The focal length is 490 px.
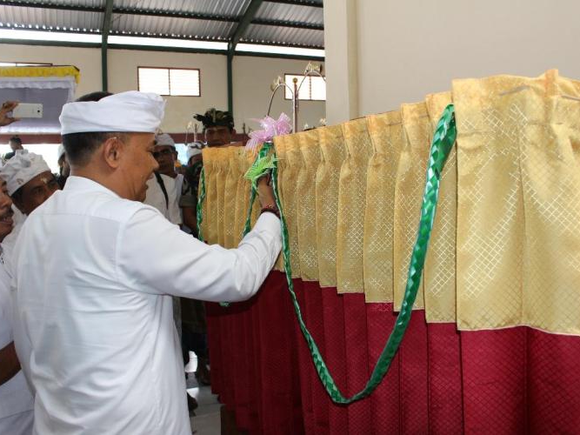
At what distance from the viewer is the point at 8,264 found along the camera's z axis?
1767 millimetres

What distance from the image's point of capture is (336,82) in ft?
6.80

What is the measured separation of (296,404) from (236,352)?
42cm

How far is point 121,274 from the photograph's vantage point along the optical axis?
1.21 metres

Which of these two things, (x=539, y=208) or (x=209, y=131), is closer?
(x=539, y=208)

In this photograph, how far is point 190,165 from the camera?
3.63 m

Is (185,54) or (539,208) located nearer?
(539,208)

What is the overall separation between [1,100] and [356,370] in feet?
13.9

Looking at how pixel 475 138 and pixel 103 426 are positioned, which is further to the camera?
pixel 103 426

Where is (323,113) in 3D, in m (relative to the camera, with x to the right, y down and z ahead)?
(0.83, -2.62, 12.44)

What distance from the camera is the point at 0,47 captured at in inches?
380

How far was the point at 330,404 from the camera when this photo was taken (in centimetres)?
132

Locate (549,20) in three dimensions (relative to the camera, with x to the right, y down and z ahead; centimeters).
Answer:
(65, -49, 124)

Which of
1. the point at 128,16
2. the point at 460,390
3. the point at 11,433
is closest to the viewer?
the point at 460,390

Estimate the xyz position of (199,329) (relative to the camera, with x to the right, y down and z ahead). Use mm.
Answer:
(-678, 837, 3692)

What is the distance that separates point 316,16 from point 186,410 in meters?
10.6

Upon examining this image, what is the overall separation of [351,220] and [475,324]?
1.44 ft

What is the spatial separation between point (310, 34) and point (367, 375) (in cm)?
1112

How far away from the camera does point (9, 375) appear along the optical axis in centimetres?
153

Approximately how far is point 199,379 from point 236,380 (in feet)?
6.73

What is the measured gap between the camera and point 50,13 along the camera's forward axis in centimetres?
934

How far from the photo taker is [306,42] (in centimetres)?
1159

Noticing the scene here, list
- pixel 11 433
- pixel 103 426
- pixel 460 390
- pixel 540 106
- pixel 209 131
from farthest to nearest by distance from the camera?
pixel 209 131, pixel 11 433, pixel 103 426, pixel 460 390, pixel 540 106
